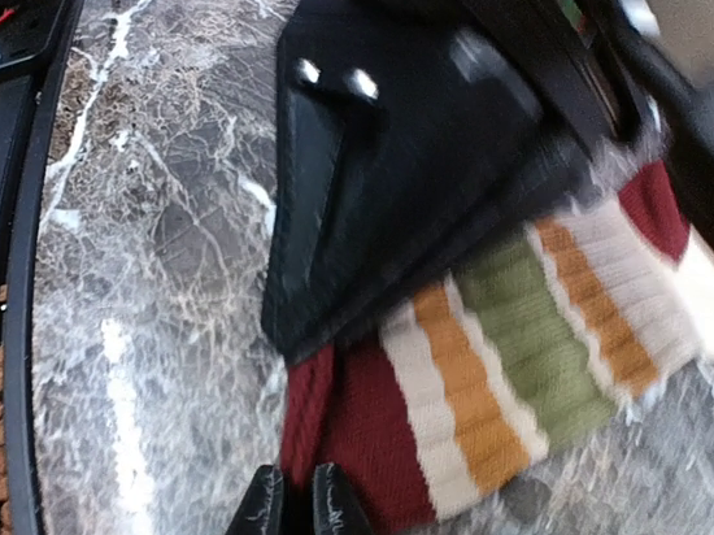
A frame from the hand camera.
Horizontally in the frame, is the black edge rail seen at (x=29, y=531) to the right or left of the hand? Left
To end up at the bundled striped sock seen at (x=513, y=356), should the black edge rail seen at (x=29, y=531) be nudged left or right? Right
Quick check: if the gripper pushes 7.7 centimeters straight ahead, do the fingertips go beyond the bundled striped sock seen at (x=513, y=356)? Yes
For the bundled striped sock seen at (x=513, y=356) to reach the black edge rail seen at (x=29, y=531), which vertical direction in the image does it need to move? Down
